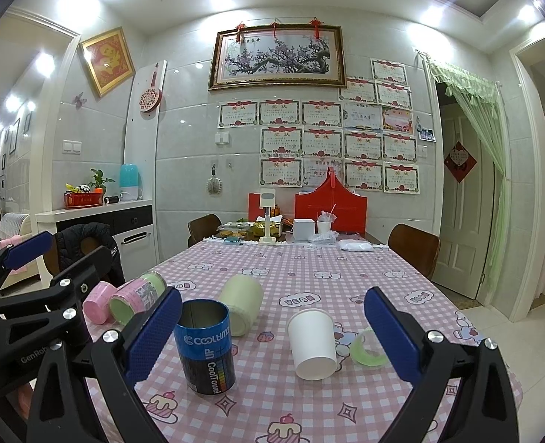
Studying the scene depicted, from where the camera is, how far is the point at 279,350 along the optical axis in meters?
0.315

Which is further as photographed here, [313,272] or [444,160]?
[444,160]

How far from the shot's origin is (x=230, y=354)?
22.7 cm

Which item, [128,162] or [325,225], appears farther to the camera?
[128,162]

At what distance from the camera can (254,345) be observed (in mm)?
325

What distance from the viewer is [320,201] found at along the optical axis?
125.0 centimetres

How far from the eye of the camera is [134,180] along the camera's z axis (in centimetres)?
149.6

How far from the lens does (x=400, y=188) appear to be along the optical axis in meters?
1.354

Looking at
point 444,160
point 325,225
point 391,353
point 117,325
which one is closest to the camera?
point 391,353

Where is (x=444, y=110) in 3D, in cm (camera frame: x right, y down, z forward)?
(185.8, -120.6, 173.7)

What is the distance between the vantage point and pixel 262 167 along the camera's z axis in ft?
4.803

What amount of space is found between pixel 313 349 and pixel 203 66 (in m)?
1.878

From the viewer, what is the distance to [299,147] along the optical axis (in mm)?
1414

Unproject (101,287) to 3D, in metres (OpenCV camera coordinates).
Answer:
(-0.331, 0.126, 0.337)

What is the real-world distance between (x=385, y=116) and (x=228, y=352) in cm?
159.6

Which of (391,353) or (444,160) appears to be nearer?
(391,353)

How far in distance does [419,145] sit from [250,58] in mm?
1345

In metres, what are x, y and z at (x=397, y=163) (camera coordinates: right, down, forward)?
(0.834, -0.388, 1.333)

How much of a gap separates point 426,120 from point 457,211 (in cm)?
113.9

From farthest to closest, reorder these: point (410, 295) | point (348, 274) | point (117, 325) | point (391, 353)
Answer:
point (348, 274) → point (410, 295) → point (117, 325) → point (391, 353)

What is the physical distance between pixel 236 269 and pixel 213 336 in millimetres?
464

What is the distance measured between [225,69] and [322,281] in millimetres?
1573

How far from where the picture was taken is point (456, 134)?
1654 millimetres
